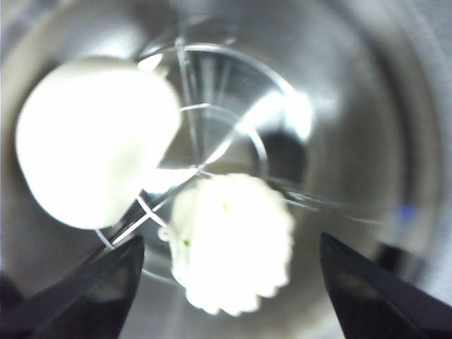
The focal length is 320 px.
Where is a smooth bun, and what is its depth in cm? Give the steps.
Pixel: (95, 141)
Opposite edges: (42, 207), (136, 66)
Span in pixels = sqrt((136 - 42)^2 + (207 - 66)^2) = 169 px
Physical span ≈ 6.6 cm
Distance = focal length * physical span / span in pixels = 320 * 6.6 / 169 = 12.5 cm
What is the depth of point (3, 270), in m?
0.13
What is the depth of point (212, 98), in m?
0.20
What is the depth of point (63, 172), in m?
0.12
